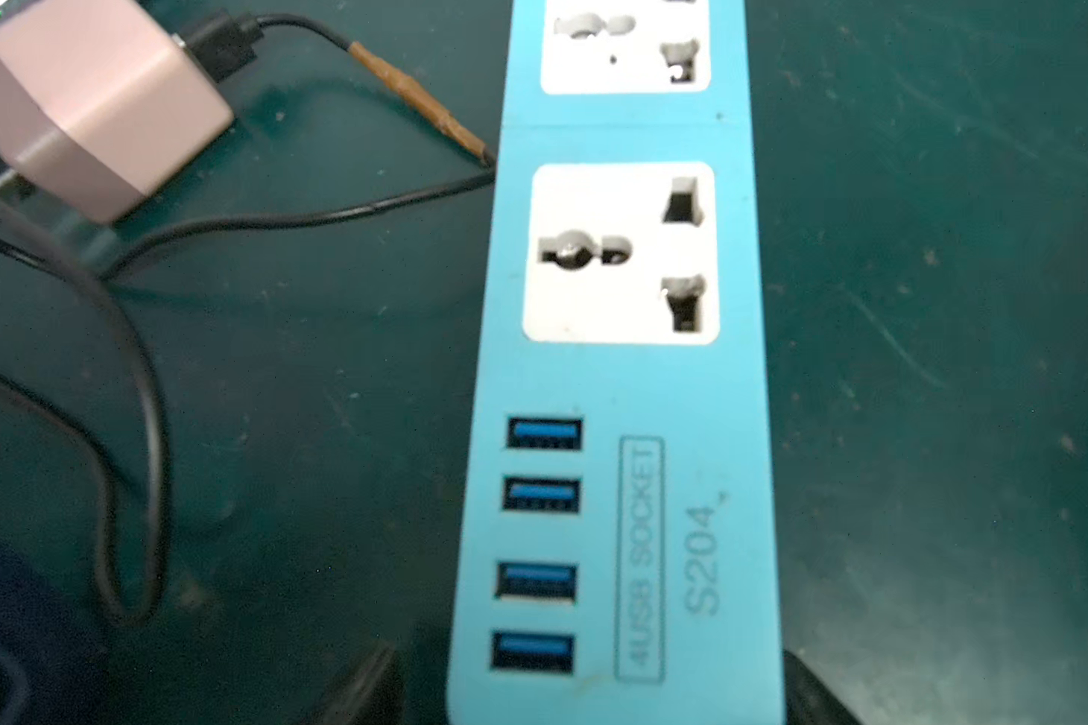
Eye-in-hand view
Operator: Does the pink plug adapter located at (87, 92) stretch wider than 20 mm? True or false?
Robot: True.
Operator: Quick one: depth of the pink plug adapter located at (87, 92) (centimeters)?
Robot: ~12.0 cm.
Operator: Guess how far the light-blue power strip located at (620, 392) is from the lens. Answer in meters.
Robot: ~0.080 m.
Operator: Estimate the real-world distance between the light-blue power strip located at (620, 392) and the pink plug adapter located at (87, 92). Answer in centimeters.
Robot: ~14.7 cm.
